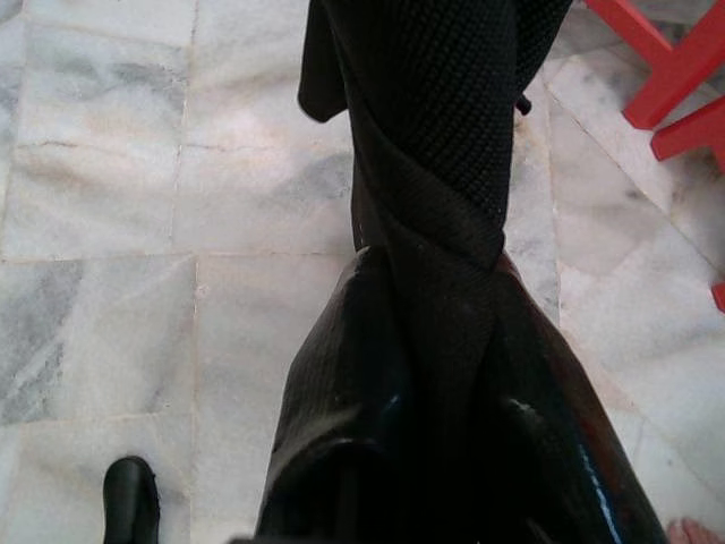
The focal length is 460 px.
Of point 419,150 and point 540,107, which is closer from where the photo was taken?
point 419,150

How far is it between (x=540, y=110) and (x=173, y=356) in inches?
29.76

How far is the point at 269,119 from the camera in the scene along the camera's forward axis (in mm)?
795

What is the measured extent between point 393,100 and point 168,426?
72.5 centimetres

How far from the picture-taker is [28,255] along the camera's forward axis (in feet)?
2.378

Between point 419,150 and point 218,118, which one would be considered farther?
point 218,118

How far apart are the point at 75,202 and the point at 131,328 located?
235 millimetres

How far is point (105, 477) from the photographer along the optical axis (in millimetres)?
650

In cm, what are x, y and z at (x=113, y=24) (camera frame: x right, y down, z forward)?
(-44.8, -43.5, 82.7)

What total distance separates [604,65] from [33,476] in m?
1.163

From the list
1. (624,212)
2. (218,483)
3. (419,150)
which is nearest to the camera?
(419,150)

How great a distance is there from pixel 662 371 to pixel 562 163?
39.0 cm

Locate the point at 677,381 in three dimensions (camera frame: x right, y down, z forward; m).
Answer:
(0.526, 0.194, 0.757)

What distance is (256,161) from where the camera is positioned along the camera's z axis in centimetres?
77.7

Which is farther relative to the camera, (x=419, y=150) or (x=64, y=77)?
(x=64, y=77)

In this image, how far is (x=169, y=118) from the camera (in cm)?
79.0

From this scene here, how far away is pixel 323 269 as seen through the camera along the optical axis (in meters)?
0.740

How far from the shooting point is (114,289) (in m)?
0.717

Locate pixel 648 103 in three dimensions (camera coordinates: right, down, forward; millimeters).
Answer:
(503, -282, 800)

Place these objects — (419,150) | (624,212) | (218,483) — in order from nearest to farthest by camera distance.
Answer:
(419,150), (218,483), (624,212)

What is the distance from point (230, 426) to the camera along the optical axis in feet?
2.222

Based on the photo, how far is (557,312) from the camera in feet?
2.521

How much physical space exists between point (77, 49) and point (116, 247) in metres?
0.381
